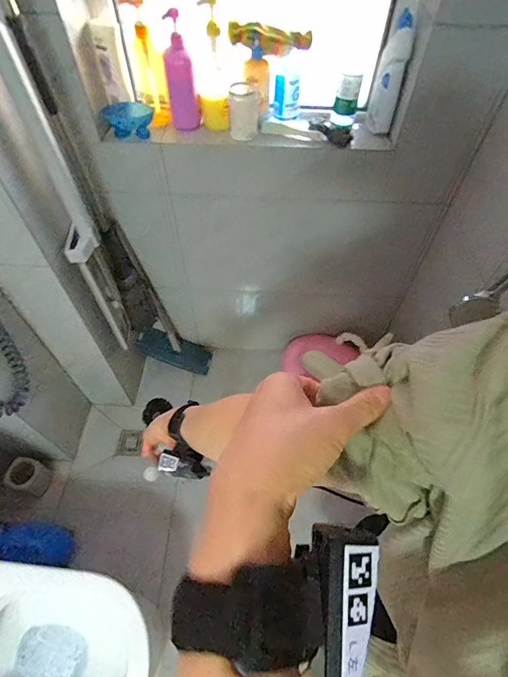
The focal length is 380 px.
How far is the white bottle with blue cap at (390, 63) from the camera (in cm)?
93.7
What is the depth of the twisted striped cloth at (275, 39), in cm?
87.6
